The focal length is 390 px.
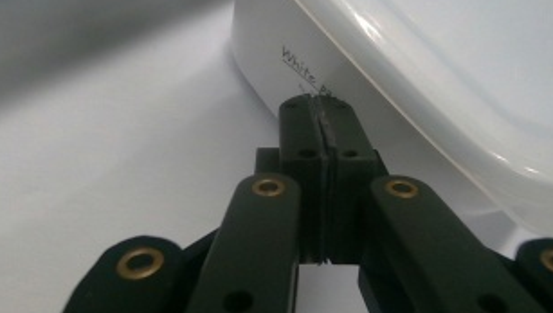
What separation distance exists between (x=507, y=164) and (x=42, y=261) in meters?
0.12

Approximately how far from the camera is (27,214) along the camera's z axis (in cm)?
11.0

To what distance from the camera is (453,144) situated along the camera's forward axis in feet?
0.27

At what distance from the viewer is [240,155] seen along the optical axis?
131 millimetres

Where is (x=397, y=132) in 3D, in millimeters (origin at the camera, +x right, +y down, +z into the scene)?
(30, -6, 96)

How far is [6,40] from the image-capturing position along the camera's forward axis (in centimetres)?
12.8

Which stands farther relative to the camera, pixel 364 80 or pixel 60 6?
pixel 60 6

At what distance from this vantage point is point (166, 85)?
13.5 centimetres

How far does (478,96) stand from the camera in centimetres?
8.3

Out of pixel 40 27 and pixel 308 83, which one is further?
pixel 40 27

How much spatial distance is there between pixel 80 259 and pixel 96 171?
26 mm

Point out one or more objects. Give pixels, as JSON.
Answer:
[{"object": "container", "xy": [462, 40]}]

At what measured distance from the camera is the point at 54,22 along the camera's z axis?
134mm

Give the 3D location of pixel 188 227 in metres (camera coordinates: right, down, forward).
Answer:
(-0.026, 0.021, 0.119)

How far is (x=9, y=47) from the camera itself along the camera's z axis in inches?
5.00

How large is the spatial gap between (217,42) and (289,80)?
0.04 m

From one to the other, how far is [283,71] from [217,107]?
32 mm

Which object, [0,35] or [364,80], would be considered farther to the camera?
[0,35]
